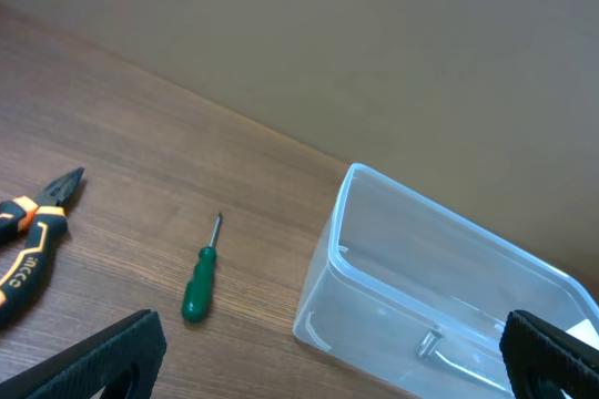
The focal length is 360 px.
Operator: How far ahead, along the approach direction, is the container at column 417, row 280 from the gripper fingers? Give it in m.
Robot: Around 0.289 m
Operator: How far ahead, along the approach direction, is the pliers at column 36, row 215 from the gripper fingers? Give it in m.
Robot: Around 0.153 m
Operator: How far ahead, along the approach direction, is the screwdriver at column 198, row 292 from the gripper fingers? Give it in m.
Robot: Around 0.142 m
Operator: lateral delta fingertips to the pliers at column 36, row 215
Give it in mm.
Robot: 215 mm left
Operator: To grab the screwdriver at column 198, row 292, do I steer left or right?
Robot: Left
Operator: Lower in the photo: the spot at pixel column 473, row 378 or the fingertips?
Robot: The spot at pixel column 473, row 378
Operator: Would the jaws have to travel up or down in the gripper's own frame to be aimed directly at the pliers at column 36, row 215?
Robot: Down
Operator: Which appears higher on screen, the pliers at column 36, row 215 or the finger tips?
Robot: The pliers at column 36, row 215
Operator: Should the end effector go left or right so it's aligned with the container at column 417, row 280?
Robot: Right
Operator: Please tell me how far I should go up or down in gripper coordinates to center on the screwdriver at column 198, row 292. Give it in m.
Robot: 0.109 m down
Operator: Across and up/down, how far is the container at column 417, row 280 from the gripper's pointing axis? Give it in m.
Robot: 0.101 m right; 0.215 m down
